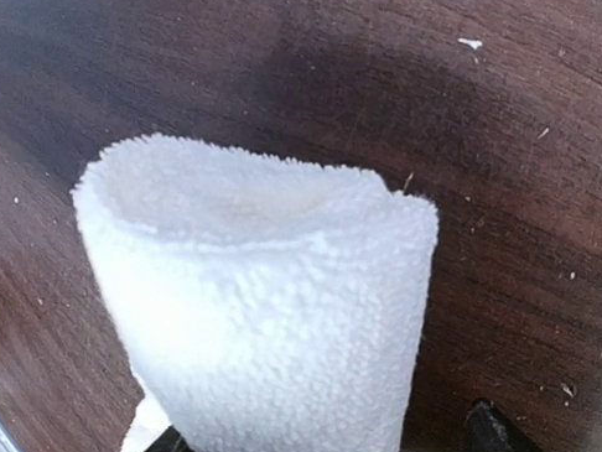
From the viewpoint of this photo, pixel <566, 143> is 8.1 centimetres away.
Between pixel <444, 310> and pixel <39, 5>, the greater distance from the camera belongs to pixel <39, 5>.
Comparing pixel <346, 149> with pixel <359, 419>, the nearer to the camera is pixel <359, 419>.
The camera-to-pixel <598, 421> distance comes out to 8.1 centimetres.
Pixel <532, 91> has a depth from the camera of 8.3 centimetres.
